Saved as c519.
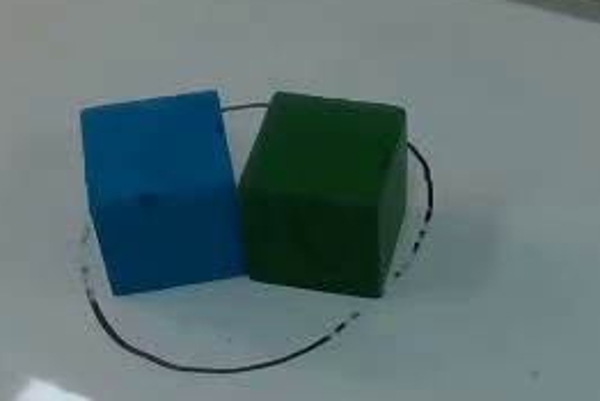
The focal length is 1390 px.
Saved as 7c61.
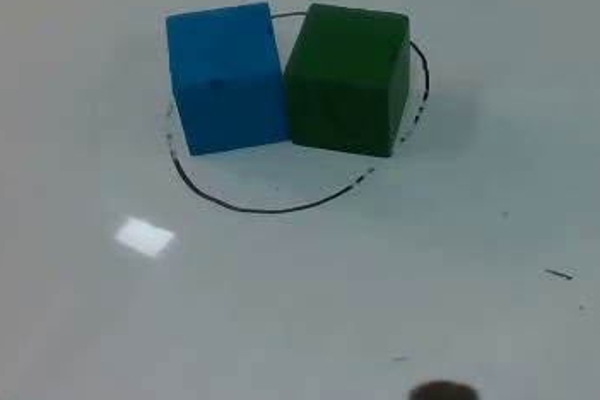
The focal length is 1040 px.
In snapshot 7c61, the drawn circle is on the right.
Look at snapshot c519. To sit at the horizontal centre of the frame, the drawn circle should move left.
